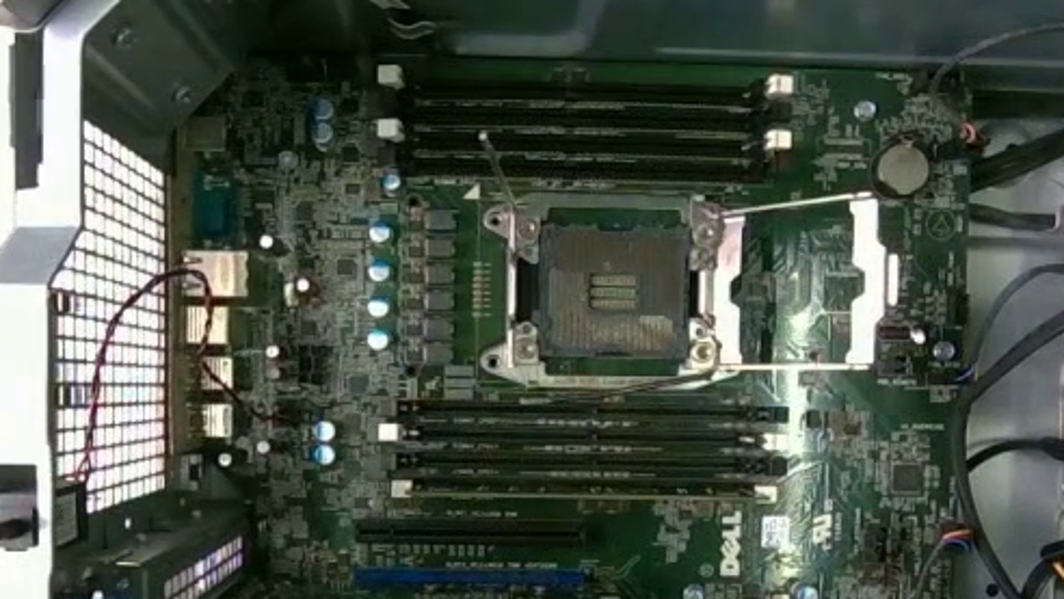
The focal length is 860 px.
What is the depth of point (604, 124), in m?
0.337
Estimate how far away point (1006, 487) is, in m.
0.361
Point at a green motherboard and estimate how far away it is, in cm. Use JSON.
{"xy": [582, 344], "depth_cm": 34.0}
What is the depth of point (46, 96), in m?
0.202
